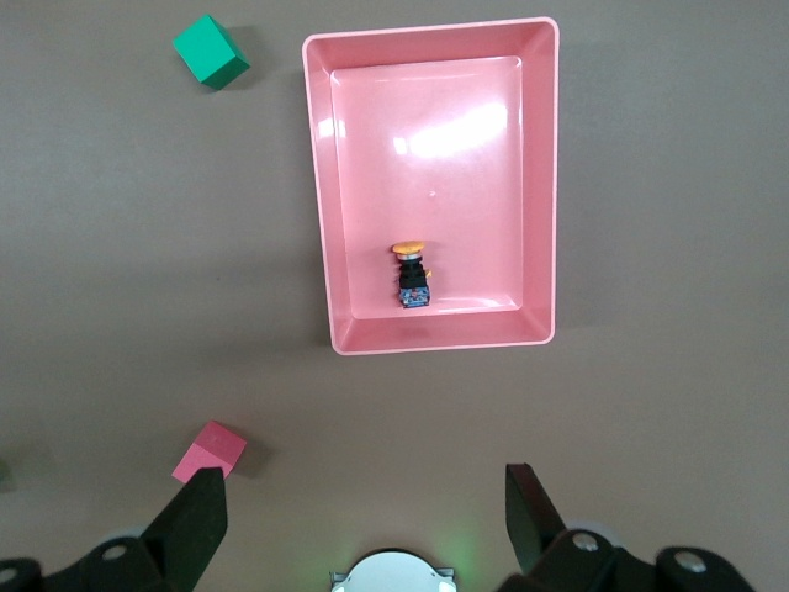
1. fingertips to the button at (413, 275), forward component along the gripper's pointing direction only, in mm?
That'd be 414 millimetres.
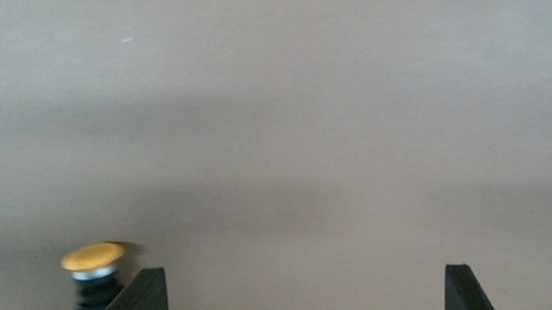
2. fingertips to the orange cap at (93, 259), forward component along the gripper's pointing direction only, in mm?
That'd be 174 millimetres.
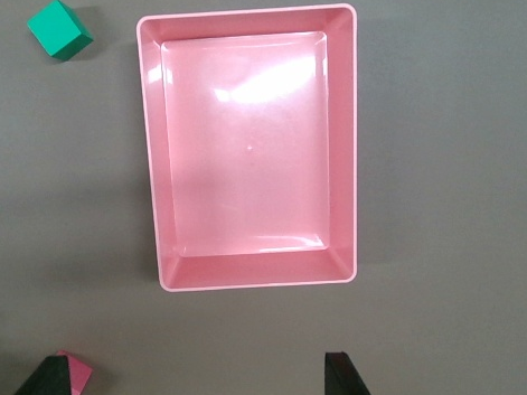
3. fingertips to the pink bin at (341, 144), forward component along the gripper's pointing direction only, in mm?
That'd be 391 millimetres.
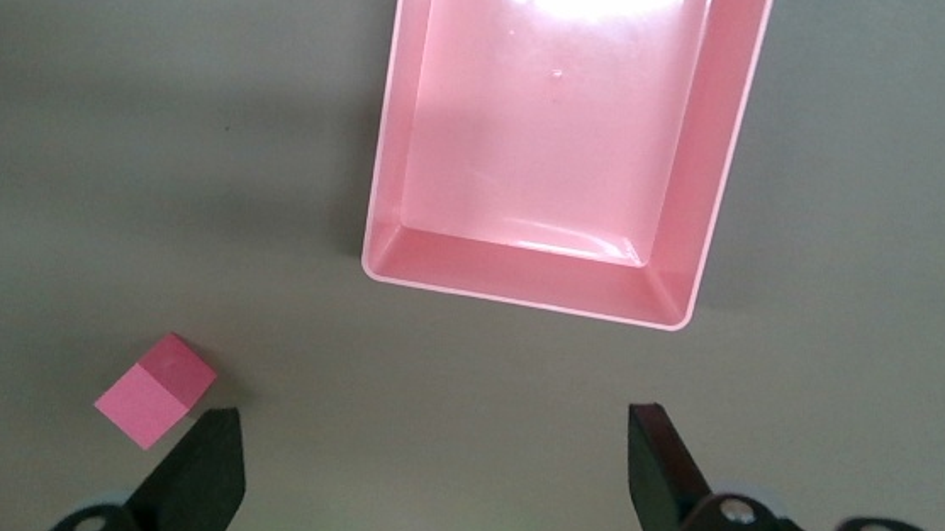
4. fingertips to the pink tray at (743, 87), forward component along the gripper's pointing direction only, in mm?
That'd be 290 millimetres.
